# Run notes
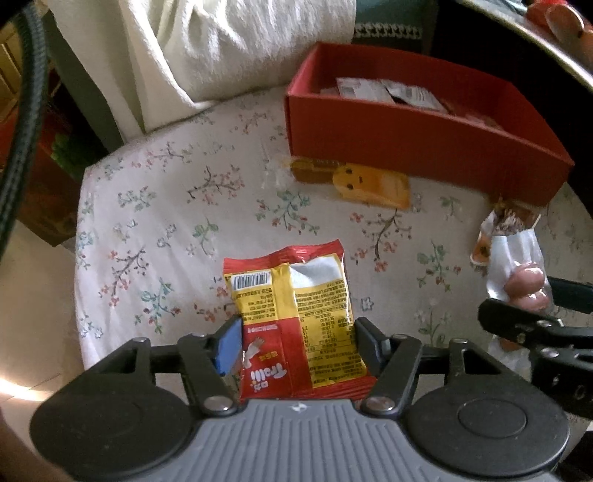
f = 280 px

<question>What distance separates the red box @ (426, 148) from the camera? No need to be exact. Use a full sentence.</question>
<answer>In camera coordinates, the red box @ (426, 148) has a depth of 8 in.</answer>
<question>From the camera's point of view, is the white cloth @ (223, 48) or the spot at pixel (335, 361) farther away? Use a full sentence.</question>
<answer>Ranking the spot at pixel (335, 361) and the white cloth @ (223, 48) by depth, the farther comes out as the white cloth @ (223, 48).</answer>
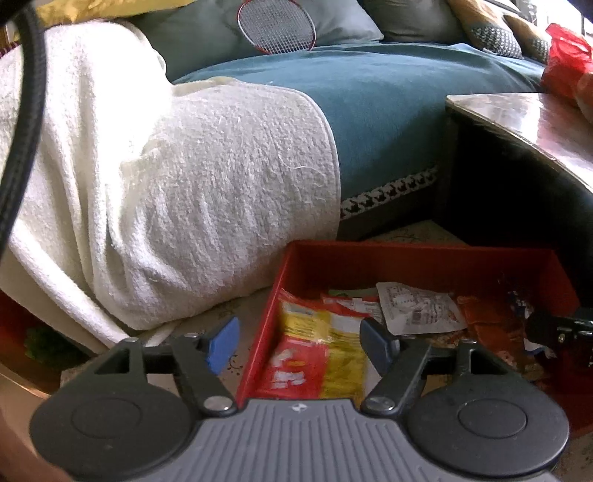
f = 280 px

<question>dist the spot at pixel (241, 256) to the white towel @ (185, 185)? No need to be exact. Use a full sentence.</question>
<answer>distance from the spot at pixel (241, 256) to the white towel @ (185, 185) is roughly 3 in</answer>
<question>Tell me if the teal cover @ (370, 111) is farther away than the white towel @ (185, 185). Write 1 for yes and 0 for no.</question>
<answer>1</answer>
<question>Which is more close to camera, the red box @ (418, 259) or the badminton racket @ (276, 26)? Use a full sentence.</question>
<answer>Of the red box @ (418, 259) and the badminton racket @ (276, 26), nearest the camera position is the red box.</answer>
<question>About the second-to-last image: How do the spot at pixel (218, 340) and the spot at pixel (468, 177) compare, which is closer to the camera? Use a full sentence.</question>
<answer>The nearer to the camera, of the spot at pixel (218, 340) and the spot at pixel (468, 177), is the spot at pixel (218, 340).</answer>
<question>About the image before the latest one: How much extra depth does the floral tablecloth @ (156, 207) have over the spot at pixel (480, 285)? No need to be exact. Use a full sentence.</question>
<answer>The floral tablecloth @ (156, 207) is farther from the camera than the spot at pixel (480, 285) by 2 in.</answer>
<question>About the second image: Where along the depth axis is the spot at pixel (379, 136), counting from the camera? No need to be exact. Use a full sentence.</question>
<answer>The distance between the camera and the spot at pixel (379, 136) comes out to 9 in.</answer>
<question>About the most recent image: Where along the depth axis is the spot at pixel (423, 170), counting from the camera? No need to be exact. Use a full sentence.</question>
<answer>The spot at pixel (423, 170) is at a depth of 11 in.</answer>
